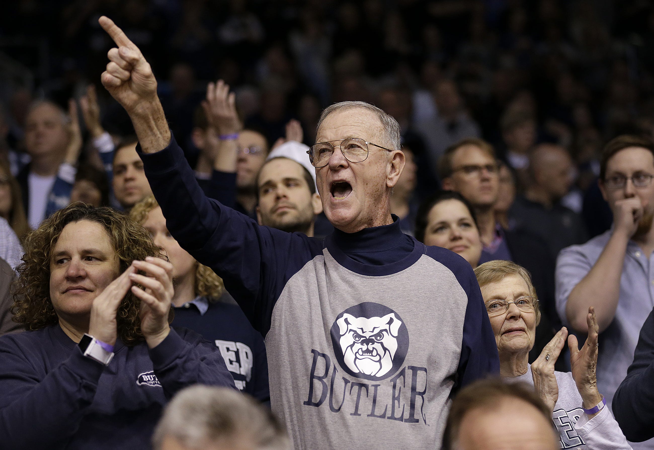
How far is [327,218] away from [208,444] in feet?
5.50

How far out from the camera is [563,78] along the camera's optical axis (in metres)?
18.1

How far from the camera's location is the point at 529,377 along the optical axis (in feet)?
18.4

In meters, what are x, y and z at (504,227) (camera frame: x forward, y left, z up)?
(10.00, -1.22, -0.02)

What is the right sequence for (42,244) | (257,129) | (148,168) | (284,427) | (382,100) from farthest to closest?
(382,100) → (257,129) → (42,244) → (148,168) → (284,427)

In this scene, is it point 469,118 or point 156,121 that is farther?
point 469,118

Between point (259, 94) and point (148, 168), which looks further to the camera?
point (259, 94)

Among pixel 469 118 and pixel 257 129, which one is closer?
pixel 257 129

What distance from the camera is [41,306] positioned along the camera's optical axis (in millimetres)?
4902

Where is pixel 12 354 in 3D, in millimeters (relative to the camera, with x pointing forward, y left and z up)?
(4461, 970, -401)

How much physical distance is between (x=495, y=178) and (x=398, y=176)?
400 centimetres

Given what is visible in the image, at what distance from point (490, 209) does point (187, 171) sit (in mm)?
4868

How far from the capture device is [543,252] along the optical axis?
8.79 m

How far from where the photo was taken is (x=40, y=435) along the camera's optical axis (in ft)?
13.1

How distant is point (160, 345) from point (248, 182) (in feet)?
16.8

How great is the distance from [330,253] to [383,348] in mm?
466

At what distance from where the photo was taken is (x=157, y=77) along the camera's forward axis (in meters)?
15.9

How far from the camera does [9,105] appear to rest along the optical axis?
51.6ft

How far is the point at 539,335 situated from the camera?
674cm

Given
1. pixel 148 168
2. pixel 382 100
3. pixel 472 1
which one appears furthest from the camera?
pixel 472 1

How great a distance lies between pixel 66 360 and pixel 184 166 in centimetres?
65

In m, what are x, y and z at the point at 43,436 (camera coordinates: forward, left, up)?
(4.01, 0.79, -0.59)

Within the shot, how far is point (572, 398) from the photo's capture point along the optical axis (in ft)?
17.4
